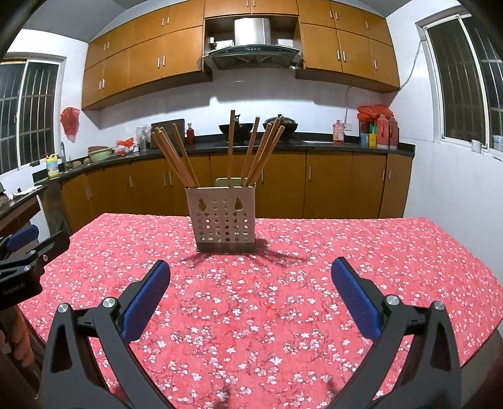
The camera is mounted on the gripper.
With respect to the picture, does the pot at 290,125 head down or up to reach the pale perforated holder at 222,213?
down

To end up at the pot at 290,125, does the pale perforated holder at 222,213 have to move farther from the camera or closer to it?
farther

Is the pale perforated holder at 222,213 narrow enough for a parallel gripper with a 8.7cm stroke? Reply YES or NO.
NO.

